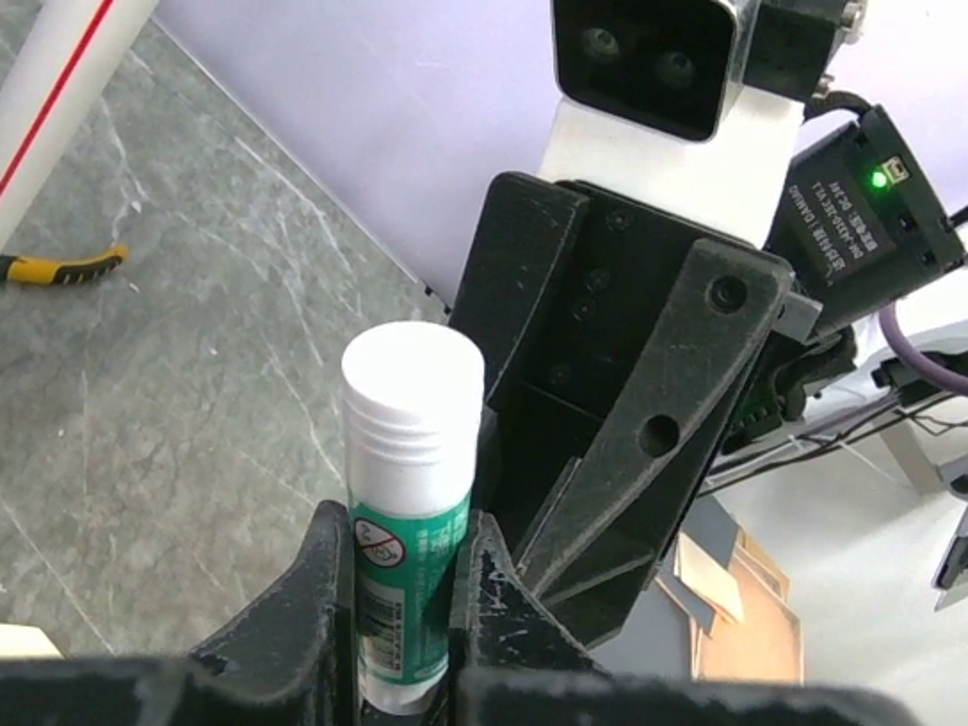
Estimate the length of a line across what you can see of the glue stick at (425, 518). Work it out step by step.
Real size ≈ 1.7 cm
Edges: (353, 518), (467, 518)
Size in the image = 467 - 353 = 114 px
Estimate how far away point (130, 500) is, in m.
0.45
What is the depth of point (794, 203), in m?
0.23
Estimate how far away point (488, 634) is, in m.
0.09
